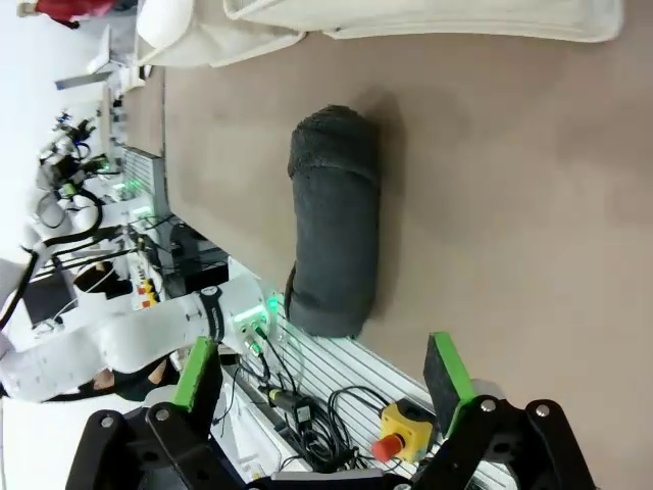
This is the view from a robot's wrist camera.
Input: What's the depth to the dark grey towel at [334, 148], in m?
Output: Depth: 0.279 metres.
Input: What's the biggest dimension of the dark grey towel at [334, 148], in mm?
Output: close to 203 millimetres
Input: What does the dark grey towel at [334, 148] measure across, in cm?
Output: About 6.9 centimetres.
